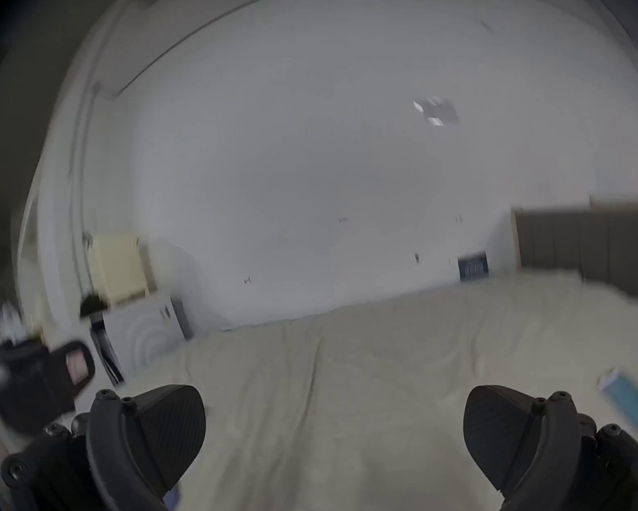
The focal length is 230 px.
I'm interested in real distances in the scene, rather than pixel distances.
Judging from the image, how far is point (285, 246) from point (382, 428)?
That's roughly 107.4 centimeters.
How distant is point (329, 154) from point (139, 204)?
Close to 160.9 centimeters.
Which is further off, point (382, 428) or point (415, 350)?
It's point (415, 350).
Point (422, 446) or point (329, 154), farther from camera?
Point (329, 154) is the farther one.
From where this photo was taken, how far away is point (139, 204)?
Maybe 156.5 centimeters.
Is distance camera to point (285, 246) smaller than 200 centimeters? (yes/no)
yes
How far is point (355, 156) from point (422, 446)?
Close to 123.0 centimeters.
please estimate depth for point (355, 156)
That's 116.6 centimeters.
